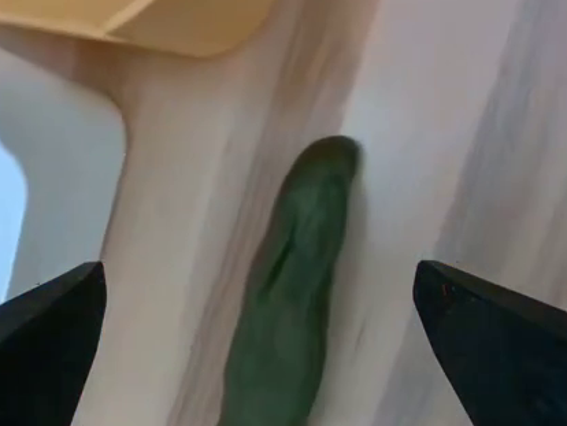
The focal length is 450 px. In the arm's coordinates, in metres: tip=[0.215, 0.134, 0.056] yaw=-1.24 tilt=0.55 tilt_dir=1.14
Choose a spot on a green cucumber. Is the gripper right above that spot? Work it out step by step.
Green cucumber: pixel (291, 292)
Where the gripper would land: (299, 268)
Gap right in the picture ≈ -0.003 m
Gap up in the picture ≈ -0.009 m
Picture right, in the arm's axes = (cos(yaw), sin(yaw)) = (cos(-1.24), sin(-1.24)) = (0.325, -0.946)
Picture up, in the arm's axes = (-sin(yaw), cos(yaw)) = (0.946, 0.325)
Move = gap right × picture right + gap up × picture up = -0.003 × (0.325, -0.946) + (-0.009) × (0.946, 0.325) = (-0.009, 0.000) m
Goal = tip + move = (0.215, 0.134) + (-0.009, 0.000) = (0.206, 0.134) m
Length of the move = √((-0.009)² + 0.000²) = 0.009 m
Lined up (within 0.02 m)? 0.009 < 0.02, so yes
